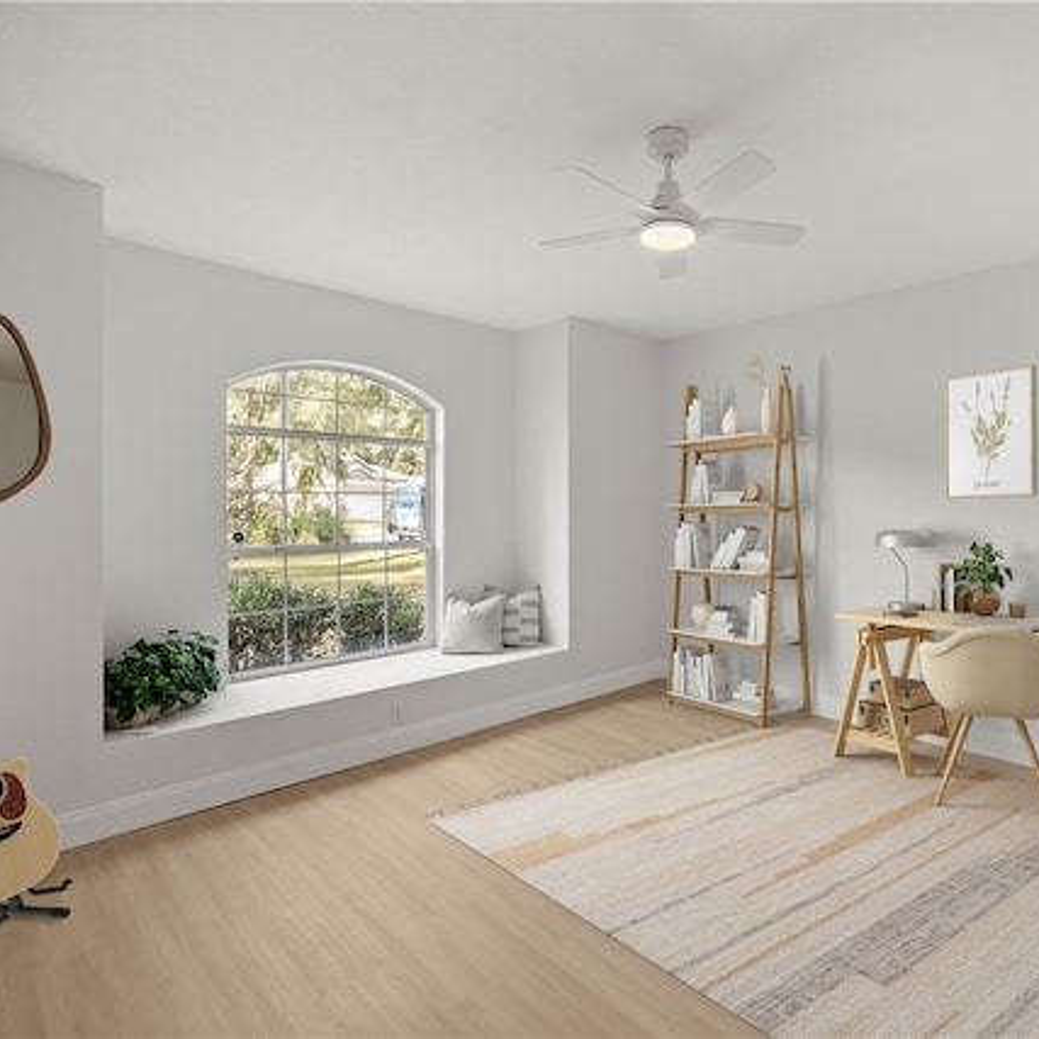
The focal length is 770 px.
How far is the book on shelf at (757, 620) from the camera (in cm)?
468.8
